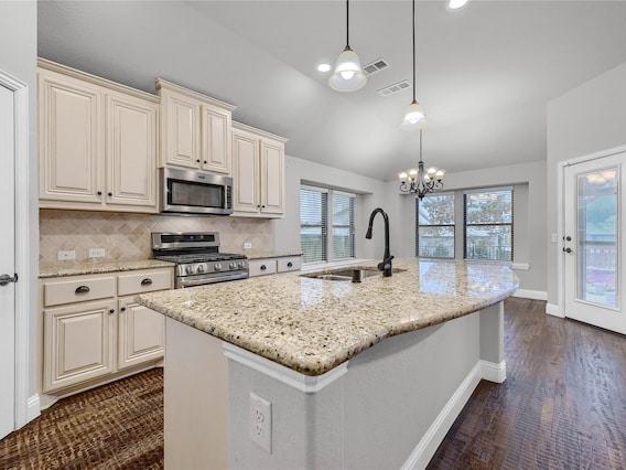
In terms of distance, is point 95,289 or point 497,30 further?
point 497,30

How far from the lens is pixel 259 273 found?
3.33 m

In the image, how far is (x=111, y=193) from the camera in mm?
2429

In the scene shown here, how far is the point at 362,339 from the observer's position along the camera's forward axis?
0.70 meters

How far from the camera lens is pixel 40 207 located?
7.27 feet

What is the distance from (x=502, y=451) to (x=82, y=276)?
273 centimetres

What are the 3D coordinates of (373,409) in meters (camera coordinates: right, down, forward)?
(0.21, 0.60, 1.05)

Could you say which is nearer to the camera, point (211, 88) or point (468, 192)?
point (211, 88)

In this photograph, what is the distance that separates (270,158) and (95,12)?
205 centimetres

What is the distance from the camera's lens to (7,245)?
1682mm

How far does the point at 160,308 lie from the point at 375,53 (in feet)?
10.2

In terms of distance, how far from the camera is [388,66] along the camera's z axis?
328 centimetres

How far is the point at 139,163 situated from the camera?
2.60 m

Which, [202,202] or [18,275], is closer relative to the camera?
[18,275]

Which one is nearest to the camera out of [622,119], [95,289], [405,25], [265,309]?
[265,309]

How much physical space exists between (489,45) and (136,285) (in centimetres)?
389

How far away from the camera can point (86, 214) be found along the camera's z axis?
2.54 meters

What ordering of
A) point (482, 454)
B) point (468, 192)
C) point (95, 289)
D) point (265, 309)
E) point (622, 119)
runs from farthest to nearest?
point (468, 192) > point (622, 119) > point (95, 289) > point (482, 454) > point (265, 309)

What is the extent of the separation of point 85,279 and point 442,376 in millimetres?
2357

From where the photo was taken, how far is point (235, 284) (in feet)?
4.88

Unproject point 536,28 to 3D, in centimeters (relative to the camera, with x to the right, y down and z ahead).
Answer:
(204, -190, 285)

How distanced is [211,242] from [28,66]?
6.77 feet

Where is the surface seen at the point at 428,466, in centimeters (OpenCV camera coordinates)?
(55, 110, 146)
